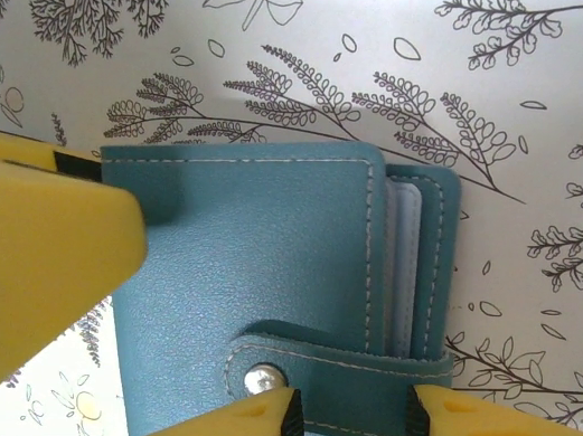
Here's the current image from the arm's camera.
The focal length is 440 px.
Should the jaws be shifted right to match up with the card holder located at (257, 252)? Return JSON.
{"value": false}
